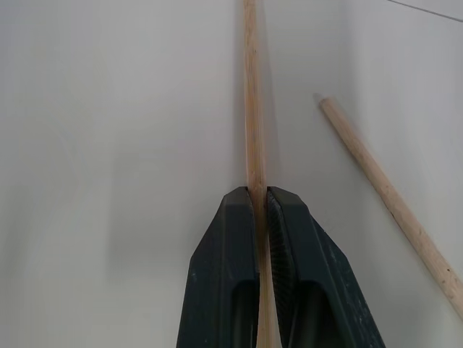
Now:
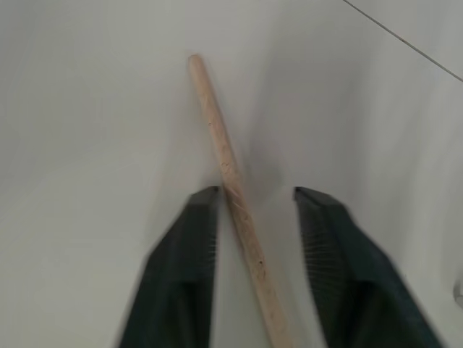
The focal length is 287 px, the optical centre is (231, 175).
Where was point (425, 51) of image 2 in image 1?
out of view
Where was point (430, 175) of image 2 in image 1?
out of view
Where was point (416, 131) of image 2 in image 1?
out of view
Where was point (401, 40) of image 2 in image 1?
out of view
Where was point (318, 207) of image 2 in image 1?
on the gripper
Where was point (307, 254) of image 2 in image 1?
on the gripper
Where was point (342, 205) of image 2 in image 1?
on the gripper
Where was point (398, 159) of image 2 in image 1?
out of view
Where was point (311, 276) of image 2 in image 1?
on the gripper
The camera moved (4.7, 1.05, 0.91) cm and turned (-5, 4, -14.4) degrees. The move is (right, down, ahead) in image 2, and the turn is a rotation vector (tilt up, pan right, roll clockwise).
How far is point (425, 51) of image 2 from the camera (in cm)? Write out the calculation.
Same point in image 1: out of view, so can't triangulate
Depth by eye ≈ 13.7 cm
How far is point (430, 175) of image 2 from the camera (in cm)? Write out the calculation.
Same point in image 1: out of view, so can't triangulate
Depth by eye ≈ 12.9 cm
